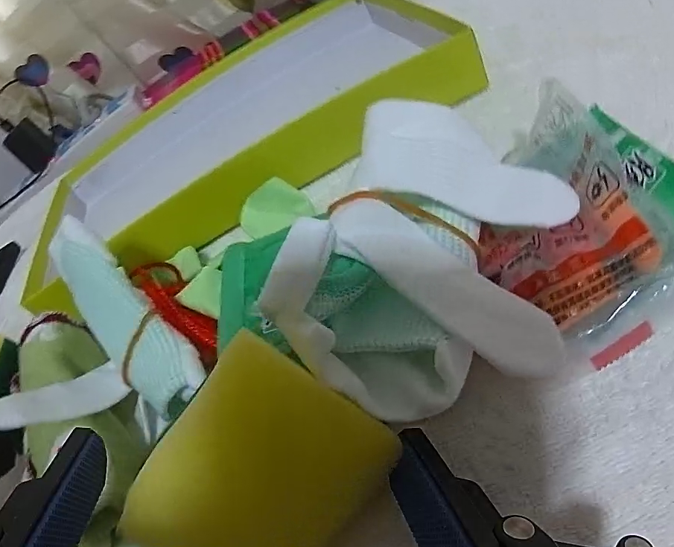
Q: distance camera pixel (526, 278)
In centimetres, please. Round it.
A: Roughly 12 centimetres from the viewpoint.
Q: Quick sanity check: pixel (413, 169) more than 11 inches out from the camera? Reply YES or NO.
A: NO
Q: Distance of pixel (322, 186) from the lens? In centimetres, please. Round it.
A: Its depth is about 21 centimetres.
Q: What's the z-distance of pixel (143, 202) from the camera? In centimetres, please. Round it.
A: Around 28 centimetres.
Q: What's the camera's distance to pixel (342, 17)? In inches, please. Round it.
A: 12 inches from the camera.
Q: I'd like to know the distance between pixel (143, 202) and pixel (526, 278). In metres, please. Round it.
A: Best guess: 0.25 metres.
